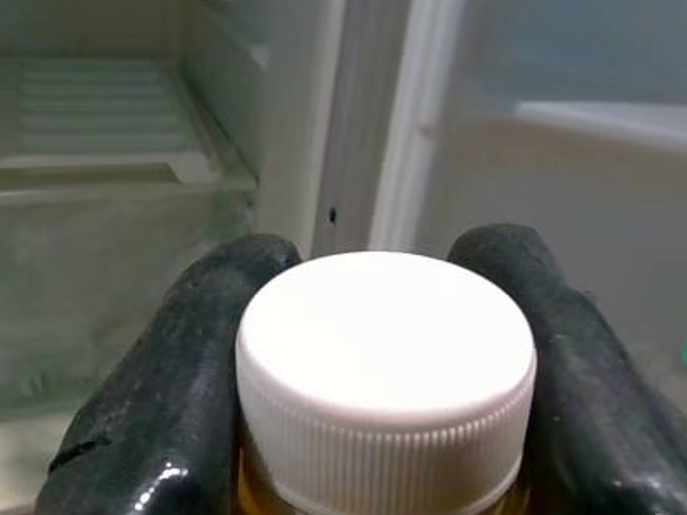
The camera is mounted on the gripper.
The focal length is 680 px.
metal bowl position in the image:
Not found.
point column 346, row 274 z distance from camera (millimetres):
75
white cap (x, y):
column 386, row 384
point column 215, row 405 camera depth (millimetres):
62
